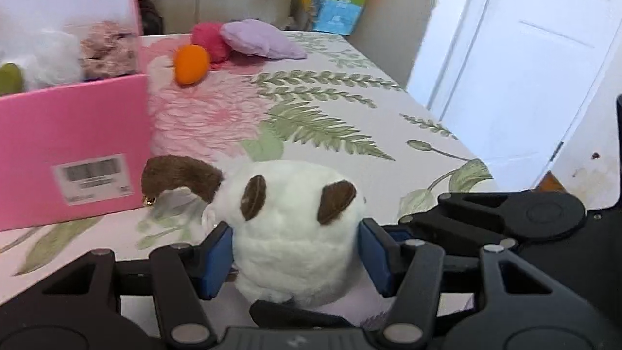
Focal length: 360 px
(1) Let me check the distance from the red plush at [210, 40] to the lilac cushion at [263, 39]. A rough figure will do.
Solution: 7 cm
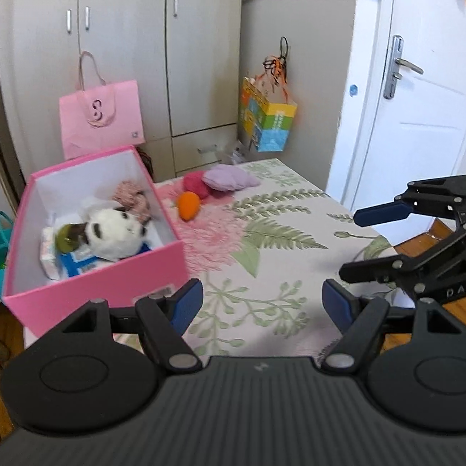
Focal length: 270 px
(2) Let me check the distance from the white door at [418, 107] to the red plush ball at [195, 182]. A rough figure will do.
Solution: 87 cm
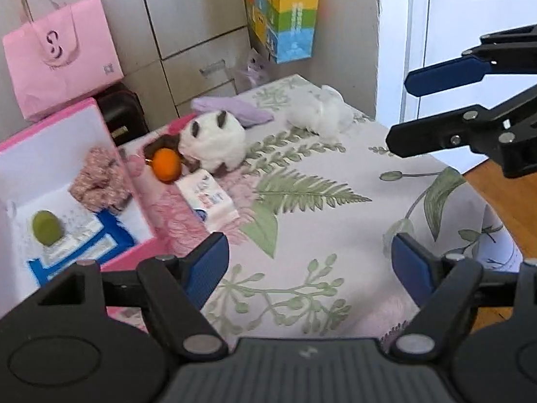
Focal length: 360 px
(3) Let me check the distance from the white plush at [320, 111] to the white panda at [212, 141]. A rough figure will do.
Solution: 15 cm
